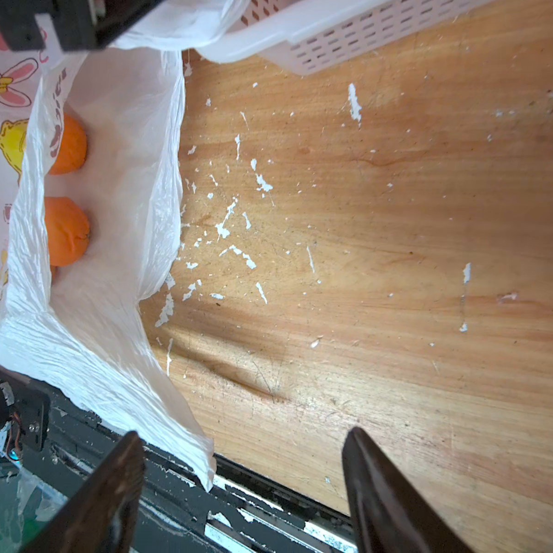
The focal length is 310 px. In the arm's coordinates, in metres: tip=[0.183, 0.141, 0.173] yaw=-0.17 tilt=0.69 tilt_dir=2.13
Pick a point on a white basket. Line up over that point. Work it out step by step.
White basket: at (306, 35)
Spot straight below the gripper: (349, 348)
Gap right in the picture ≈ 0.000 m
Gap up in the picture ≈ 0.157 m
Picture right, in the arm's axes = (cos(yaw), sin(yaw)) = (cos(-0.17), sin(-0.17)) = (0.986, -0.169)
Picture up, in the arm's axes = (-sin(yaw), cos(yaw)) = (0.169, 0.986)
Move = gap right · picture right + gap up · picture up = 0.000 · (0.986, -0.169) + 0.157 · (0.169, 0.986) = (0.027, 0.155) m
New position = tip + move = (0.183, 0.141) + (0.027, 0.155) = (0.210, 0.296) m
Distance to move = √(0.027² + 0.155²) = 0.157 m
Lined up to begin with (within 0.02 m)? 0.157 ≥ 0.02, so no
